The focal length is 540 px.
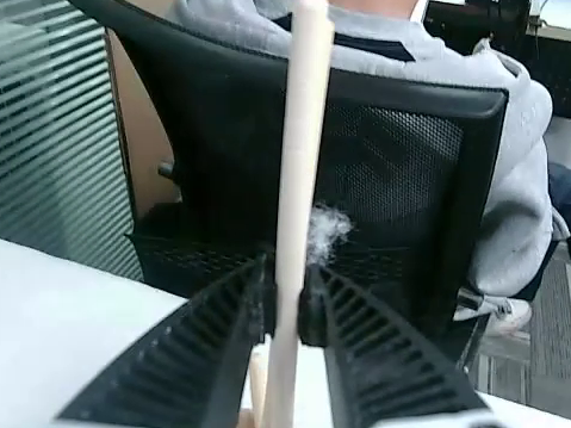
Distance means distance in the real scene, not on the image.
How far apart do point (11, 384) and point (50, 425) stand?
0.395 m

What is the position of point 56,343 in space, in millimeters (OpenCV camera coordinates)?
(-184, 104, 448)

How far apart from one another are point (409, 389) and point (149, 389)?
0.041 m

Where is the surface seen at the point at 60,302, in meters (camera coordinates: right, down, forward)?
(-0.194, 0.076, 0.480)

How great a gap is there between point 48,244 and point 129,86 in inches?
11.62

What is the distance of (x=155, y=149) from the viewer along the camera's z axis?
96.6 cm

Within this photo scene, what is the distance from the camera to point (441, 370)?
9.1 centimetres

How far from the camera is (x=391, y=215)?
506mm

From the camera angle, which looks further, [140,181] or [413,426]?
[140,181]

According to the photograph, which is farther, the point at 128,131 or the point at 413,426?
the point at 128,131

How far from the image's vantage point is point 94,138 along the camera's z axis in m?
0.937

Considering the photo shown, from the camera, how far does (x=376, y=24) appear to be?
493 mm

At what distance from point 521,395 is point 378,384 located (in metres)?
1.505

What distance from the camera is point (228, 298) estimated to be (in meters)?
0.113

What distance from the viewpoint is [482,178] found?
0.466m

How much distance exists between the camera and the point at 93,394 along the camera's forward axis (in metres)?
0.086

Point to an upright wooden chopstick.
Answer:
(304,134)
